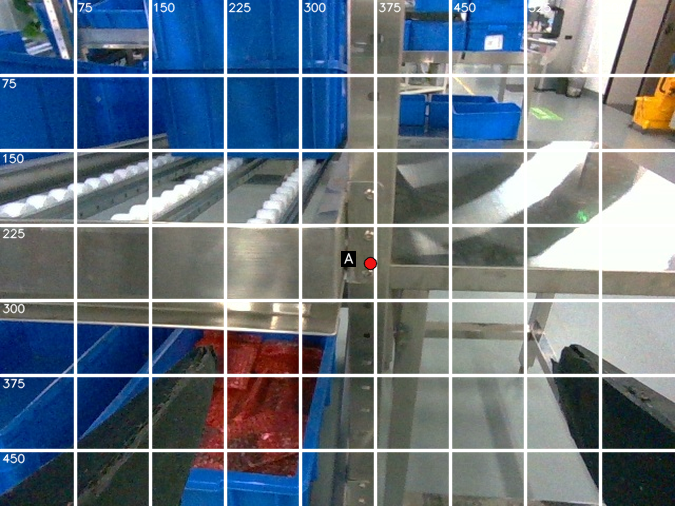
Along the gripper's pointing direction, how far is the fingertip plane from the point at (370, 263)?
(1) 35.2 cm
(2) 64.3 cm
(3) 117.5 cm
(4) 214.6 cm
1
